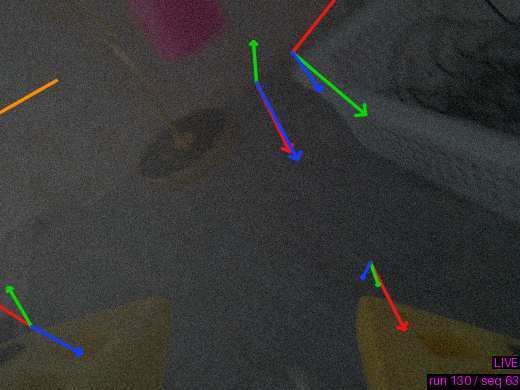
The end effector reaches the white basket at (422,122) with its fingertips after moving 3.5 inches to the right, 1.2 inches up and 4.2 inches forward.
